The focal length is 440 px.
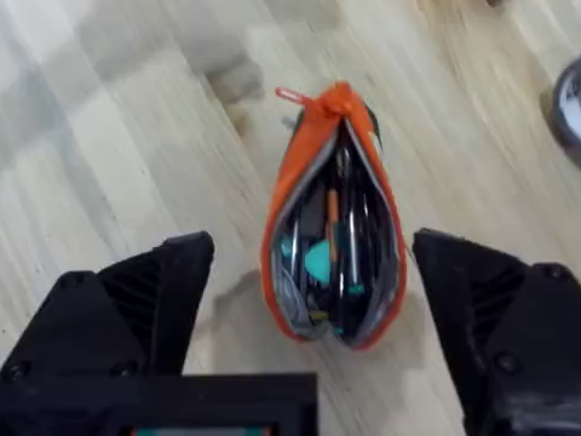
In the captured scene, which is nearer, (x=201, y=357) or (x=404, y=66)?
(x=201, y=357)

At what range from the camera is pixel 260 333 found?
40.8 centimetres

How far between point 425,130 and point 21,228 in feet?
1.293

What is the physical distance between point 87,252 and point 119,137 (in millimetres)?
112

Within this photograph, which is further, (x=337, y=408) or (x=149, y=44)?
(x=149, y=44)

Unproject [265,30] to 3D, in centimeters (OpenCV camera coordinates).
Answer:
(-2.5, -19.1, 44.9)

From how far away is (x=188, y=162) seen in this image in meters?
0.428

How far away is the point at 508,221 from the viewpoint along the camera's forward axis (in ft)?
1.414

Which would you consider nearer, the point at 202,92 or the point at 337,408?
the point at 337,408

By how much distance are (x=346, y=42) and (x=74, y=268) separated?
13.46 inches

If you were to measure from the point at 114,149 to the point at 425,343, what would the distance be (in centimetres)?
34.6

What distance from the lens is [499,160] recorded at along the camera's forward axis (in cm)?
43.9

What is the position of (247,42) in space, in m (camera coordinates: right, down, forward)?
(-0.043, -0.177, 0.447)

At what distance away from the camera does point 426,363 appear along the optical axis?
1.342 feet

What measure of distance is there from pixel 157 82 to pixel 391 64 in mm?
235

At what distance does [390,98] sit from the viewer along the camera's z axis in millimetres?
444

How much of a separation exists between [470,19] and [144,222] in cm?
39.3

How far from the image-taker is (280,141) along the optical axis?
434 millimetres

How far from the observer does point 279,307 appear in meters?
0.334

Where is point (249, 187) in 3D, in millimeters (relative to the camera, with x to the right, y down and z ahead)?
(-39, -30, 427)

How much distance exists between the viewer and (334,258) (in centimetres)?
38.5
